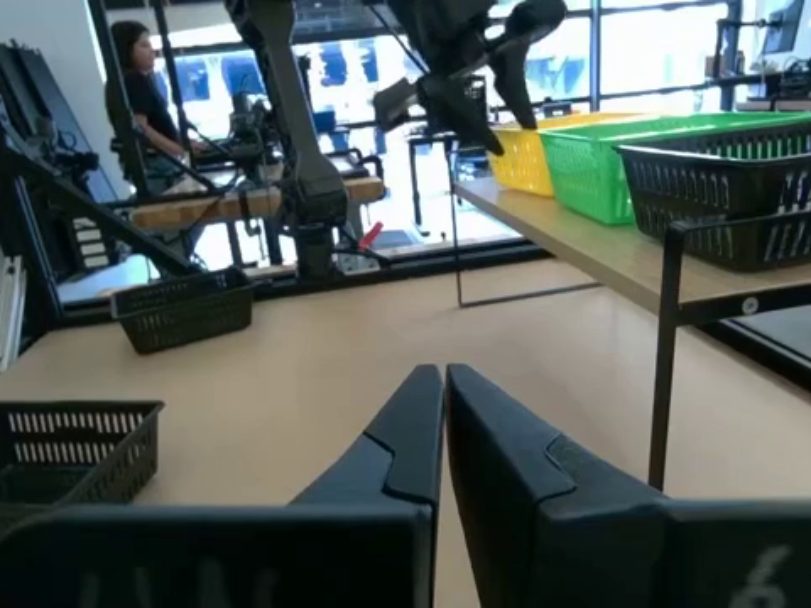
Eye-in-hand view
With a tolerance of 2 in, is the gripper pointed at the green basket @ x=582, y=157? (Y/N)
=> N.
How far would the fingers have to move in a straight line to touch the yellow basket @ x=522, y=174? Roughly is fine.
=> 16 in.
